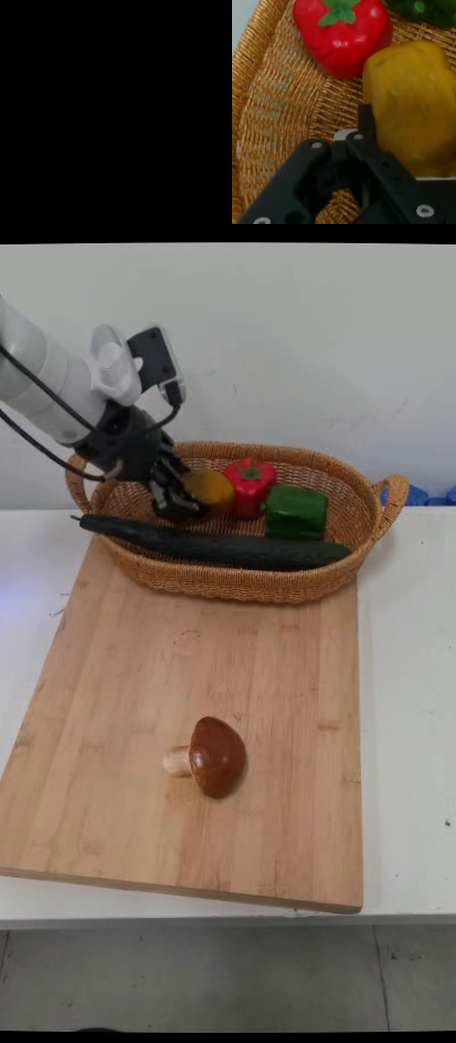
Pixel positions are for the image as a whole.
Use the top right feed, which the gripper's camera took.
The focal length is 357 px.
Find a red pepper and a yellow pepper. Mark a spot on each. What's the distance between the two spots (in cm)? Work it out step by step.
Red pepper: at (342, 22), depth: about 23.8 cm
Yellow pepper: at (413, 100), depth: about 17.1 cm
Difference across the image: about 6.0 cm
Depth difference = 23.8 - 17.1 = 6.7 cm
Straight-line distance = sqrt(difference across the image^2 + depth difference^2) = sqrt(6.0^2 + 6.7^2) = 9.0 cm
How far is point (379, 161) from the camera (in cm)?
12.1
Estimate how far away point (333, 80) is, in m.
0.29
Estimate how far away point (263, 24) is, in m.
0.26
